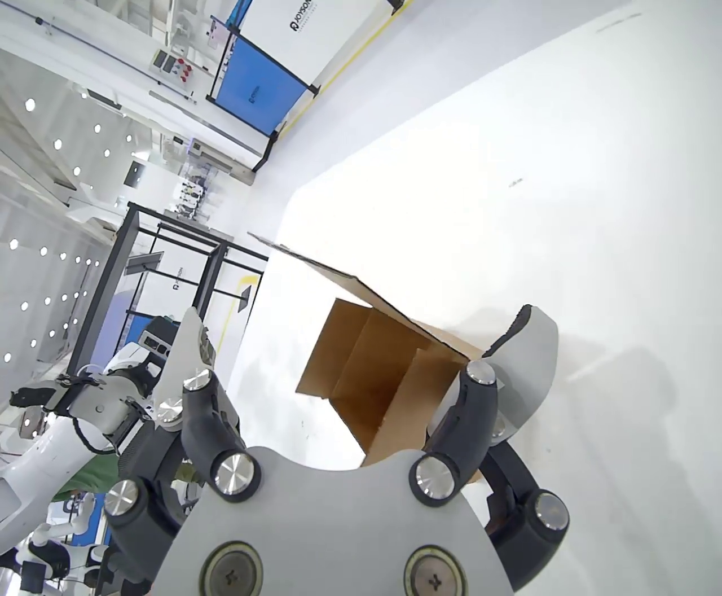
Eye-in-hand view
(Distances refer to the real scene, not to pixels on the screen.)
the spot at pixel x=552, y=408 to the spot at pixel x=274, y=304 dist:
19.9 inches
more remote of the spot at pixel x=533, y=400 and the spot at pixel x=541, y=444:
The spot at pixel x=541, y=444
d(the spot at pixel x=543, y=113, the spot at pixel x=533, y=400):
9.8 inches
